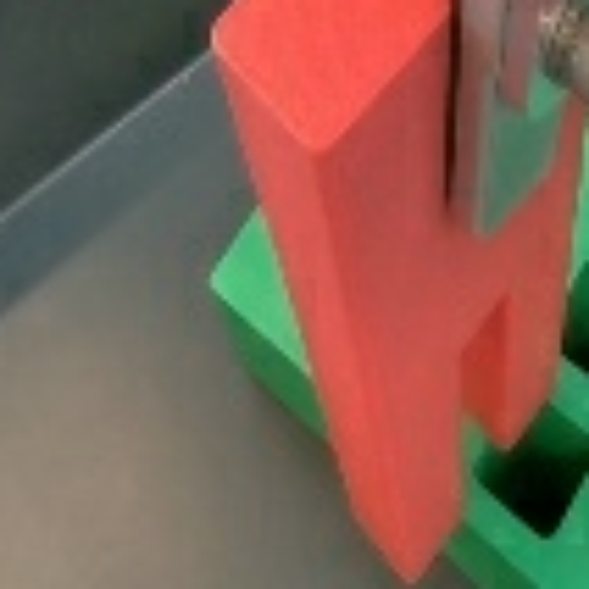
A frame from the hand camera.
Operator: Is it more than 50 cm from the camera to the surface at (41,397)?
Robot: No
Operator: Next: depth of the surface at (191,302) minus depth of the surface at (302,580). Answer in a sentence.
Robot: The surface at (191,302) is more remote from the camera than the surface at (302,580) by 4.7 cm.
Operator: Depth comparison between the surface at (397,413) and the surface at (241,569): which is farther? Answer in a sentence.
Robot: Comparing how far the surface at (397,413) and the surface at (241,569) are from the camera, the farther is the surface at (241,569).
